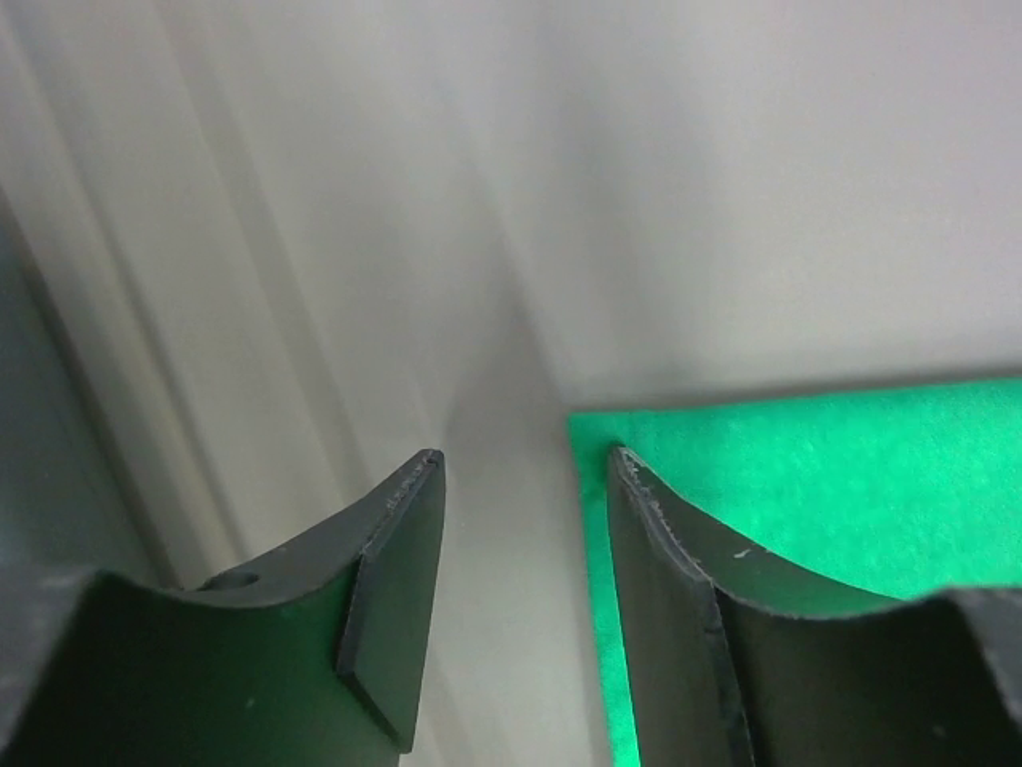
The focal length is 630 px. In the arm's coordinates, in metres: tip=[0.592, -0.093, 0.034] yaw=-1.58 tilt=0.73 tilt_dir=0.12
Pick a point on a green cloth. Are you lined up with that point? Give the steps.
Green cloth: at (888, 491)
Spot straight below the gripper: (525, 460)
Error right in the picture ~ 0.085 m
Error up in the picture ~ -0.005 m
Picture right, in the arm's axes = (cos(yaw), sin(yaw)) = (cos(-1.58), sin(-1.58)) = (-0.009, -1.000)
Picture up, in the arm's axes = (-sin(yaw), cos(yaw)) = (1.000, -0.009)
Move = error right * picture right + error up * picture up = 0.085 * (-0.009, -1.000) + (-0.005) * (1.000, -0.009) = (-0.006, -0.085) m
Target = tip + move = (0.592, -0.093) + (-0.006, -0.085) = (0.586, -0.178) m
Distance to move = sqrt((-0.006)**2 + (-0.085)**2) = 0.085 m
Lined up (within 0.02 m)? 0.085 >= 0.02, so no
